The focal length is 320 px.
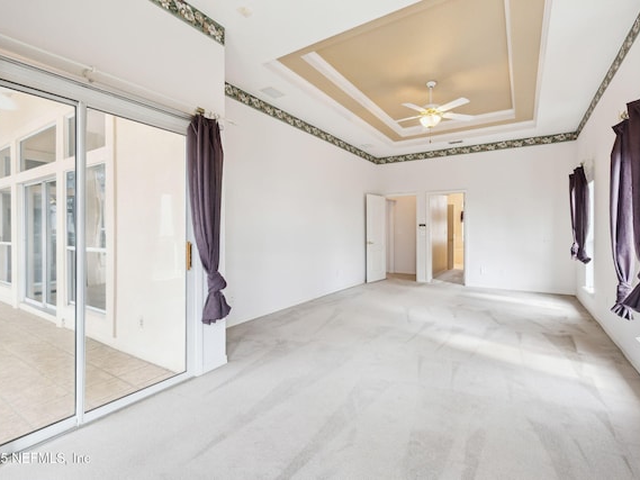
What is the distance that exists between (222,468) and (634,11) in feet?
14.5

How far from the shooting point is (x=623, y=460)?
1.68 meters

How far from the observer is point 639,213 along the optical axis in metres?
2.14

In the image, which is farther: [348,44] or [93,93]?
[348,44]

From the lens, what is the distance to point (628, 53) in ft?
9.57

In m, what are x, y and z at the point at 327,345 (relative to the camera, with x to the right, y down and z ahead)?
(0.09, 1.13, 3.44)

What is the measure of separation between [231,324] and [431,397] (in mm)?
2652

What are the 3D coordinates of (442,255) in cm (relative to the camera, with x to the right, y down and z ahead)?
(363, 47, 950)

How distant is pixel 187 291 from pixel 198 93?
167 centimetres

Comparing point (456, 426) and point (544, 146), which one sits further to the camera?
point (544, 146)

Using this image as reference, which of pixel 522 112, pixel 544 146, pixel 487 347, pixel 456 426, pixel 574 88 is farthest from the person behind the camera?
pixel 544 146

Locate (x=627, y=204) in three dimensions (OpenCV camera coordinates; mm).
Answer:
(2416, -282, 2496)

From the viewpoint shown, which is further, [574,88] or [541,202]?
[541,202]

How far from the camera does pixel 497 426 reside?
199 cm

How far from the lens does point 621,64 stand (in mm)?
3115

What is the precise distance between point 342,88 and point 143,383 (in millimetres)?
4013

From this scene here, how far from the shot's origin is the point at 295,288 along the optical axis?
526 centimetres

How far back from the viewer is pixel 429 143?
21.7ft

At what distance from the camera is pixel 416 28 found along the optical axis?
308 cm

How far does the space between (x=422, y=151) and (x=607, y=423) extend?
20.2 feet

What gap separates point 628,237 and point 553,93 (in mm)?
2526

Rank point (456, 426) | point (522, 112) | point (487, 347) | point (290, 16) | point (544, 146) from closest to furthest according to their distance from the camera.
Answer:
point (456, 426) < point (290, 16) < point (487, 347) < point (522, 112) < point (544, 146)

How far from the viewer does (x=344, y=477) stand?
160 cm
